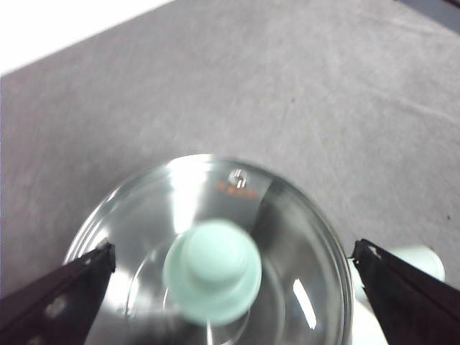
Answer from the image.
gripper tip distance to the lid located at 194,208 = 10.7 cm
